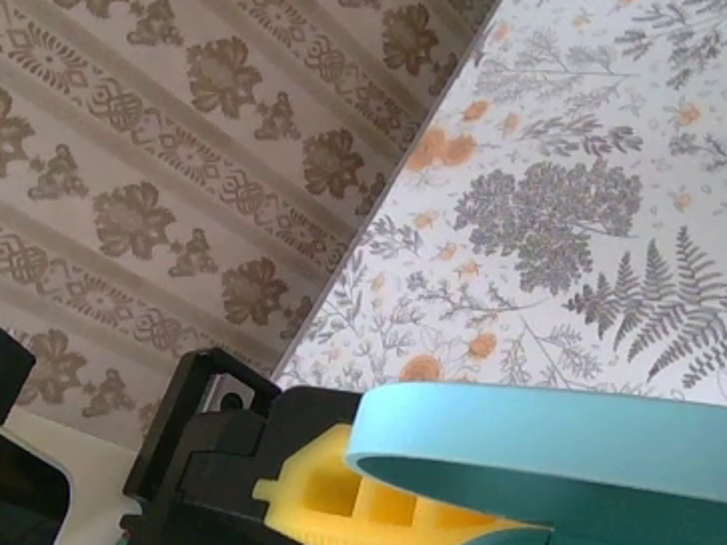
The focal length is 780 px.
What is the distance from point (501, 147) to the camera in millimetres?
627

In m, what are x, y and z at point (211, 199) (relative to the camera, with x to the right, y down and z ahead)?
(-0.132, -0.063, 0.681)

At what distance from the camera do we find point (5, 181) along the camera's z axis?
0.580 m

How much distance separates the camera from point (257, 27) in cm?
66.4

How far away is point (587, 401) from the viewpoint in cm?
6.8

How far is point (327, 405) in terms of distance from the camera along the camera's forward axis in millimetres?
137

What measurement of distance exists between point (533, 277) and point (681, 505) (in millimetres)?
465

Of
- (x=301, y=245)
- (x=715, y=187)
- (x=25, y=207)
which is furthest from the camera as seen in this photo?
(x=301, y=245)

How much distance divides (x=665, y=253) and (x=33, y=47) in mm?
462

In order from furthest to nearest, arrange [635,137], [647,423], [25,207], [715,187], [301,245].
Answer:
[301,245], [25,207], [635,137], [715,187], [647,423]

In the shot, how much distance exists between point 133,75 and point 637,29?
38.8 centimetres

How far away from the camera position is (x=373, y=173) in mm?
775

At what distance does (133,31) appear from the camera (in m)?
0.606

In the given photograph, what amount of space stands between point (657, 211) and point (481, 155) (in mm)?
172

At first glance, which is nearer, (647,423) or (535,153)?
(647,423)

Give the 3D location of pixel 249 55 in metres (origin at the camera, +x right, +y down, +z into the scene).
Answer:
(-0.097, -0.184, 0.667)

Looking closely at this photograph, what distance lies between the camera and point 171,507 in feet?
0.456

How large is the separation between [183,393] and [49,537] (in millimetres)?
48

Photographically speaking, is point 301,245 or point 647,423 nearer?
point 647,423

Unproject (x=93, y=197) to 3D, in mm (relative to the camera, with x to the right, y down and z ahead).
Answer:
(-216, -60, 622)

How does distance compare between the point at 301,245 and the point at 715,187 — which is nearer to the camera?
the point at 715,187

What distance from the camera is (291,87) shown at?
69.8 centimetres

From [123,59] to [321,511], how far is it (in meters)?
0.553
